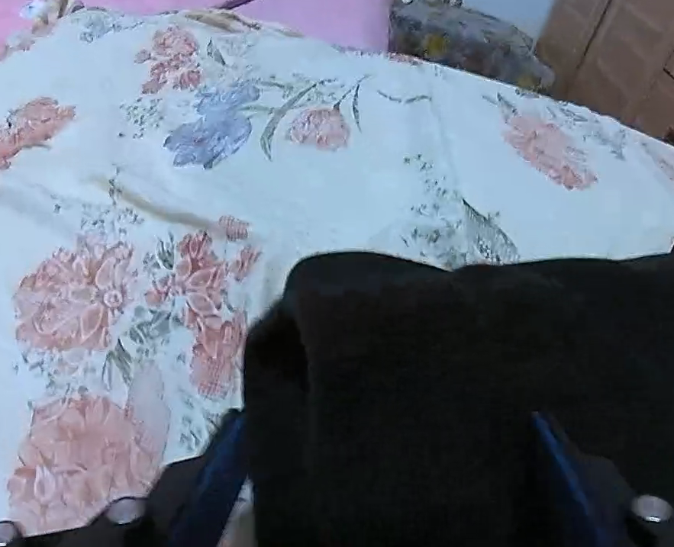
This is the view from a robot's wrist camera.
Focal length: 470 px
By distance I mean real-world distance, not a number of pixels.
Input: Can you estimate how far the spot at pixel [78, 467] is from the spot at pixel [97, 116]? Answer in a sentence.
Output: distance from the spot at pixel [97, 116] to the spot at pixel [78, 467] is roughly 10.2 inches
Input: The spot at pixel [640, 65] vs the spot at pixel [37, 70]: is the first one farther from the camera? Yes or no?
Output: Yes.
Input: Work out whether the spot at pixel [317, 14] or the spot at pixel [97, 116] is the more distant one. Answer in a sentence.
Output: Between the spot at pixel [317, 14] and the spot at pixel [97, 116], the more distant from the lens is the spot at pixel [317, 14].
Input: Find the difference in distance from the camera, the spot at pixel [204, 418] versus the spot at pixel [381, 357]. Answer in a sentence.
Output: The range offset of the spot at pixel [204, 418] beyond the spot at pixel [381, 357] is 1.6 inches.
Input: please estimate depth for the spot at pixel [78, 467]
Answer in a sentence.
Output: The camera is separated from the spot at pixel [78, 467] by 6.0 inches.
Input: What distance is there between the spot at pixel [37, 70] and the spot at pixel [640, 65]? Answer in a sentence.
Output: In the real scene, the spot at pixel [37, 70] and the spot at pixel [640, 65] are separated by 48.8 inches, point to point.
